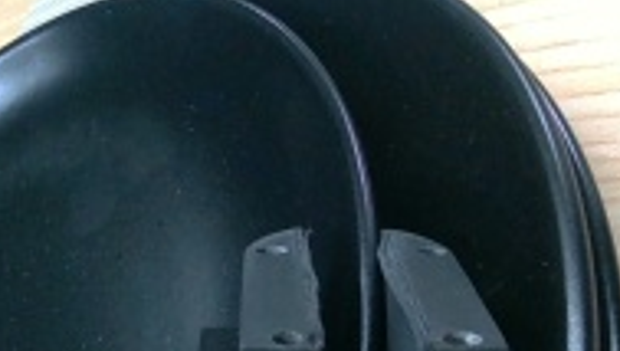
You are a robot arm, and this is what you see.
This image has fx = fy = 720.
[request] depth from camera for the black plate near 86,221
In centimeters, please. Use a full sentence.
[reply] The black plate near 86,221 appears at a camera distance of 19.1 centimeters.
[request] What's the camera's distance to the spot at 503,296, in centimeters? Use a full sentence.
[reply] From the lens, the spot at 503,296 is about 9.3 centimeters away.
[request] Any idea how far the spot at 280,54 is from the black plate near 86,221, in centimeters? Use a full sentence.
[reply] The spot at 280,54 and the black plate near 86,221 sit about 8.3 centimeters from each other.
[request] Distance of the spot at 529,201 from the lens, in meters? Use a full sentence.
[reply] The estimated depth of the spot at 529,201 from the camera is 0.096 meters.
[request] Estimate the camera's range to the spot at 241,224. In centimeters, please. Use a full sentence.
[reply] The spot at 241,224 is at a depth of 15.5 centimeters.
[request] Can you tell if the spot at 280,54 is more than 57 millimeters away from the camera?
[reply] Yes
